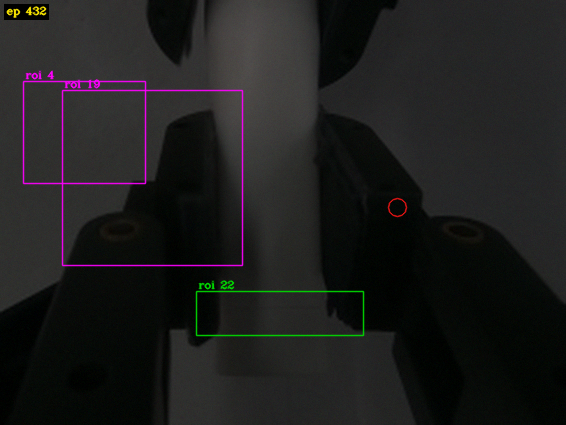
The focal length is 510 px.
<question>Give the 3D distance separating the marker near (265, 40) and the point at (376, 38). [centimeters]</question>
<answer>6.4 cm</answer>
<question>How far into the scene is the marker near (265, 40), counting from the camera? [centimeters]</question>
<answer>8.4 cm</answer>
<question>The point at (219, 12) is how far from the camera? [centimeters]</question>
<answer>8.7 cm</answer>
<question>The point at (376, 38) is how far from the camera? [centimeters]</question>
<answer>13.9 cm</answer>
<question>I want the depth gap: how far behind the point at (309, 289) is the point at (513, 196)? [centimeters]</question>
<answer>5.2 cm</answer>
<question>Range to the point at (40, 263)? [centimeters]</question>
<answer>12.7 cm</answer>
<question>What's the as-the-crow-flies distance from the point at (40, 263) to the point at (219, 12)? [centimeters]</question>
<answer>8.3 cm</answer>
